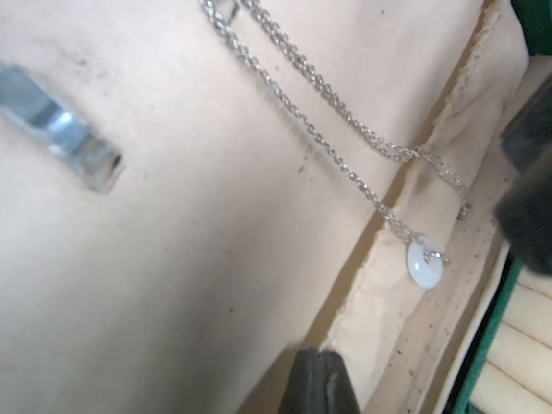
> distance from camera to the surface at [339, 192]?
Roughly 9.8 centimetres from the viewpoint.
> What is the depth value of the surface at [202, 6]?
Maybe 6.7 centimetres.
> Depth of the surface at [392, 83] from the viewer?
10.0 centimetres.
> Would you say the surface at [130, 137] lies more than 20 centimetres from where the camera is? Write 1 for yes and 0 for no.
0
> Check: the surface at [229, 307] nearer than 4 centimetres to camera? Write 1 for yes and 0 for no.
0
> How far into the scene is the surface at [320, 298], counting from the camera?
About 10.3 centimetres from the camera.
